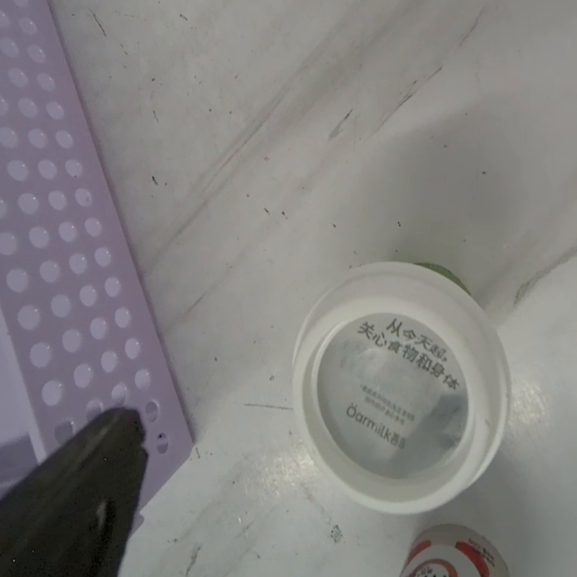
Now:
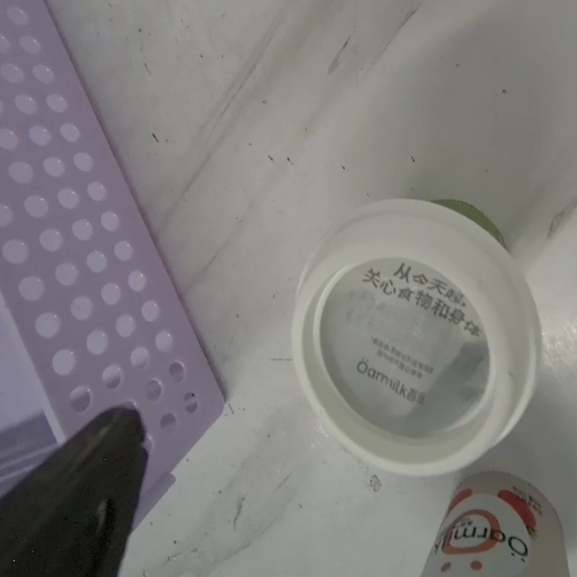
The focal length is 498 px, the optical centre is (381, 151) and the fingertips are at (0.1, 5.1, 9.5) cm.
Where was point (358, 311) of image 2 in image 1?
[351, 360]
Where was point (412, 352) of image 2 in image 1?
[397, 400]
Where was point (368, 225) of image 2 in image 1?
[368, 282]
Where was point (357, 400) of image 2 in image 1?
[344, 441]
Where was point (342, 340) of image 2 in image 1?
[335, 385]
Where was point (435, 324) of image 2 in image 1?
[419, 376]
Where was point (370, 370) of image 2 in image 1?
[358, 415]
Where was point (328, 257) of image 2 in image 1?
[332, 309]
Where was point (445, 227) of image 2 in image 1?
[435, 289]
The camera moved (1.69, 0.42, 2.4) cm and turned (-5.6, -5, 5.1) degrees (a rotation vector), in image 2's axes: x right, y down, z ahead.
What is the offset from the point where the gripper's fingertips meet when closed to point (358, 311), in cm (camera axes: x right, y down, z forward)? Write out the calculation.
In image 1: (351, 360)
Lens distortion: small
Without the rotation = (351, 360) rotated by (5.6, 5, -5.1) degrees = (411, 305)
Disparity in x = 411 - 358 = 53 px
Pixels from centre = 411 - 381 = 30 px
Depth = (focal length * move right - pixels from centre * move ahead) / disparity = (498 * 1.69 - 30 * 2.4) / 53 = (841.62 - 72) / 53 = 769.62 / 53 = 14.5 cm
Right of the camera: about -0.7 cm
Down from the camera: about 4.3 cm
From the fingertips = (right, down, depth) - fingertips = (-0.7, 4.3, 14.5) - (0.1, 5.1, 9.5) = (-0.8, -0.8, 5.0) cm
Would closing now pinch that exact spot? no
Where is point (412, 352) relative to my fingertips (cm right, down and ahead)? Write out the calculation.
In image 1: (397, 400)
Lens distortion: small
Without the rotation = (397, 400) rotated by (5.6, 5, -5.1) degrees = (458, 339)
Disparity in x = 458 - 412 = 46 px
Pixels from centre = 458 - 381 = 77 px
Depth = (focal length * move right - pixels from centre * move ahead) / disparity = (498 * 1.69 - 77 * 2.4) / 46 = (841.62 - 184.8) / 46 = 656.82 / 46 = 14.3 cm
Right of the camera: about 0.9 cm
Down from the camera: about 5.4 cm
From the fingertips = (right, down, depth) - fingertips = (0.9, 5.4, 14.3) - (0.1, 5.1, 9.5) = (0.8, 0.3, 4.8) cm
Would closing now pinch that exact spot? no
